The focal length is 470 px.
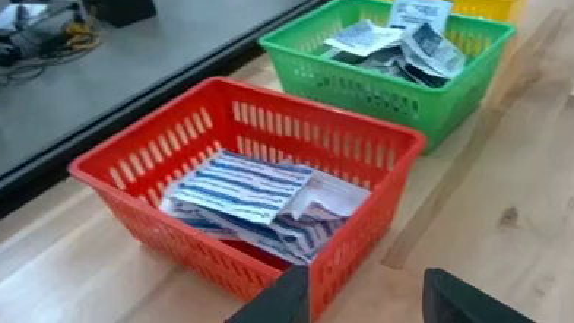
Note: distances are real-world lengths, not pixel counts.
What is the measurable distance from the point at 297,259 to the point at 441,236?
0.088 m

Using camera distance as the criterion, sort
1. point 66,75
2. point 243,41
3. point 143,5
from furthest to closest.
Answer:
point 143,5
point 66,75
point 243,41

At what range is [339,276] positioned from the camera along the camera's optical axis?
0.226 meters

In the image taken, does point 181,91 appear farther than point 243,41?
No

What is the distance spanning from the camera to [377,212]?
0.230 metres

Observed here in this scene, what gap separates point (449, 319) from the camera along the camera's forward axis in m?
0.083

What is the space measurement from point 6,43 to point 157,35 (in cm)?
79.6

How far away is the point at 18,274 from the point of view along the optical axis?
277mm

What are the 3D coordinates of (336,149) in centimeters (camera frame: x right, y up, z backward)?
(2.9, 0.6, -27.7)

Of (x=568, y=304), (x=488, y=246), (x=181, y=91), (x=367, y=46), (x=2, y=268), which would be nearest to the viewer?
(x=568, y=304)

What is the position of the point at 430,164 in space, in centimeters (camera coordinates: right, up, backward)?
(9.6, -0.2, -31.2)

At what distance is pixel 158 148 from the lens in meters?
0.289

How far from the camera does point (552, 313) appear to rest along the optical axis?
209mm

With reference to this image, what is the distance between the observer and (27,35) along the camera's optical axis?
2860mm

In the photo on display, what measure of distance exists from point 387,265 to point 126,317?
0.453ft

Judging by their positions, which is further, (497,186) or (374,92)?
(374,92)

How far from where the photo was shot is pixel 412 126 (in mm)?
309

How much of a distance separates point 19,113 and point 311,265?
8.027 feet

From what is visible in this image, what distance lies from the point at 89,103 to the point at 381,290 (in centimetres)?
227.9

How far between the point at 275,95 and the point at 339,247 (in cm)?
11.8

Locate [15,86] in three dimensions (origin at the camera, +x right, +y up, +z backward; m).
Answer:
(-1.351, 0.365, -2.516)

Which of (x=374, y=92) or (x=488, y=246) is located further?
(x=374, y=92)

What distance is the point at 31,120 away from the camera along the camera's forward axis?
220.7 centimetres
